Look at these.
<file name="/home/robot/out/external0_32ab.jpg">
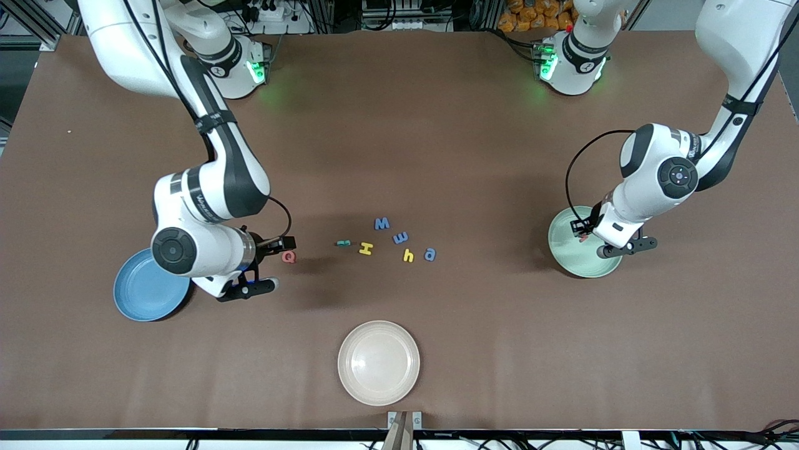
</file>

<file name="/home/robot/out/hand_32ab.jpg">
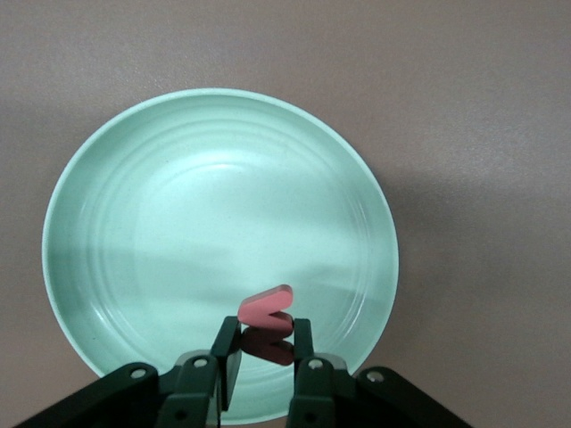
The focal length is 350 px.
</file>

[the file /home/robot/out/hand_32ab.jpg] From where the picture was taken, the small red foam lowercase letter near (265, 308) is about 146 mm away.
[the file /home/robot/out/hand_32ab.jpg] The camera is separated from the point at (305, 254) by 217 mm.
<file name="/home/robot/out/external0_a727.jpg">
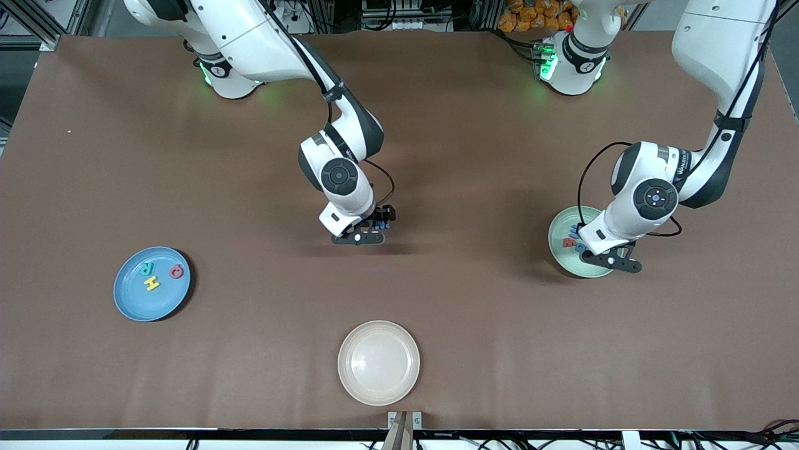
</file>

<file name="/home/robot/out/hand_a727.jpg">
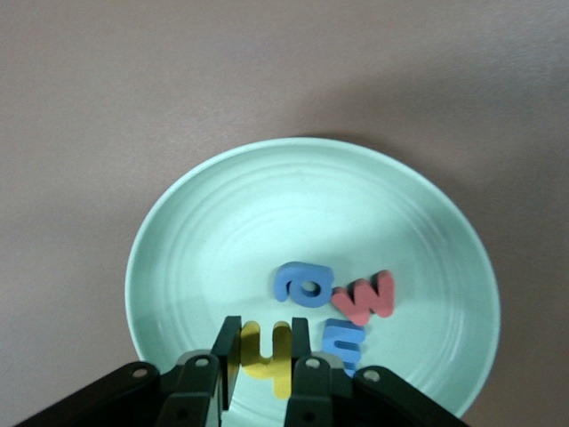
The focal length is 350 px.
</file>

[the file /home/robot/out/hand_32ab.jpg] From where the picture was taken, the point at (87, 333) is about 208 mm away.
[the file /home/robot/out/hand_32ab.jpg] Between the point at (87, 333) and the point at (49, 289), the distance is 36 mm.
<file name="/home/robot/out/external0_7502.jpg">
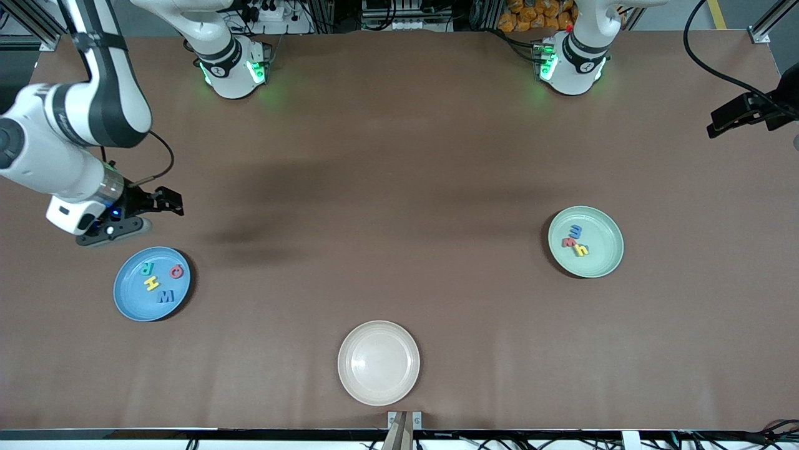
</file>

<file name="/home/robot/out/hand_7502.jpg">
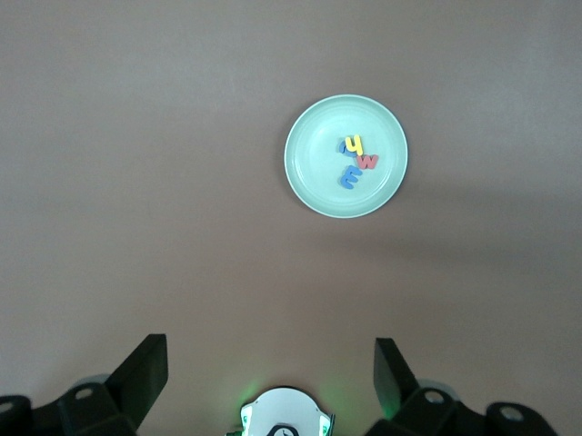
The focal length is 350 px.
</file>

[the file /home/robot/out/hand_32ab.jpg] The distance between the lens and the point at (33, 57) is 193 mm.
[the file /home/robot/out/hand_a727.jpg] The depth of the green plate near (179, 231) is 198 mm.
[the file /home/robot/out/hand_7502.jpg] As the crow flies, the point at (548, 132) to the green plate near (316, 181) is 386 mm.
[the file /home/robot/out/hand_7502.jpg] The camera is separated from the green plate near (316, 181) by 606 mm.
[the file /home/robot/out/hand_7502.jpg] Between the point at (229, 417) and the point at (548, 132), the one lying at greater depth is the point at (229, 417).
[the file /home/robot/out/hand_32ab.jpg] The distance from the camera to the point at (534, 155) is 212 mm.
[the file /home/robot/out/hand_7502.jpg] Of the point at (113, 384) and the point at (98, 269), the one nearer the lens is the point at (113, 384).
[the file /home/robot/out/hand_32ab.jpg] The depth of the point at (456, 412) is 249 mm.
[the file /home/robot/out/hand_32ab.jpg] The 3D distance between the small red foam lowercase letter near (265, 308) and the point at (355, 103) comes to 130 mm.
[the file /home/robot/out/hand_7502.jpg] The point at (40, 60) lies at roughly 580 mm from the camera.
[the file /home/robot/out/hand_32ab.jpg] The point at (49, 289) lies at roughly 192 mm from the camera.
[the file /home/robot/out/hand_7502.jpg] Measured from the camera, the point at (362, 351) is 694 mm away.
